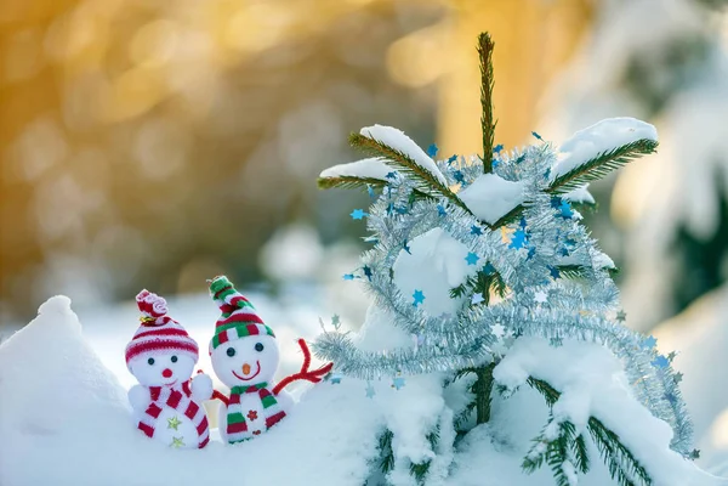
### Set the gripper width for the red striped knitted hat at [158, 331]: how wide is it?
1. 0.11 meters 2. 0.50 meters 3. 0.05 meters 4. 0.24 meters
3

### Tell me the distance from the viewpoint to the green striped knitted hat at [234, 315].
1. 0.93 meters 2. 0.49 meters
1

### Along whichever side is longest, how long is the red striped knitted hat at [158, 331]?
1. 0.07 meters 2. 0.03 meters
1

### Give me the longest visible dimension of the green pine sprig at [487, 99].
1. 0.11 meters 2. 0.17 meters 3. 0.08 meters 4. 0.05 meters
1

